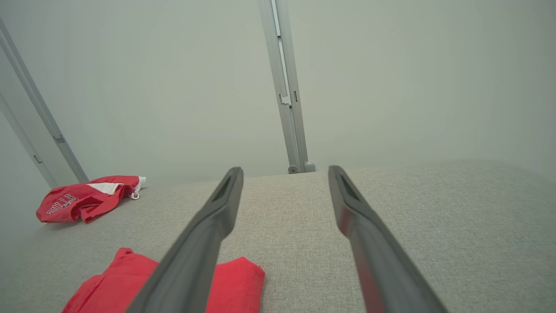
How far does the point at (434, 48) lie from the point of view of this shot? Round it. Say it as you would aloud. twenty inches
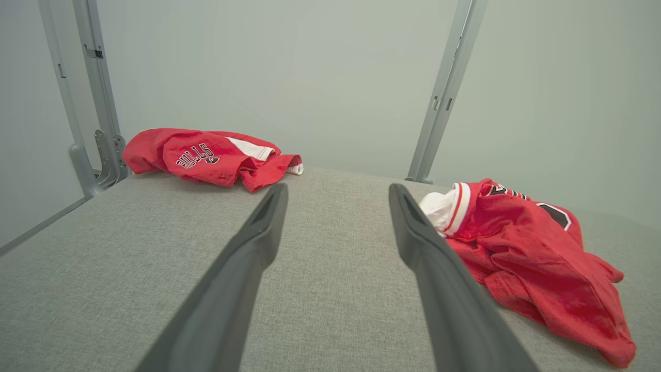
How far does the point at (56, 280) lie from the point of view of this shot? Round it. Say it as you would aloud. eight inches
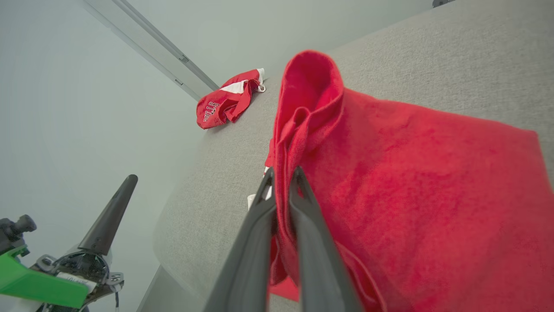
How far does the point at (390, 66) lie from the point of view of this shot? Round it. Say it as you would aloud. eleven inches
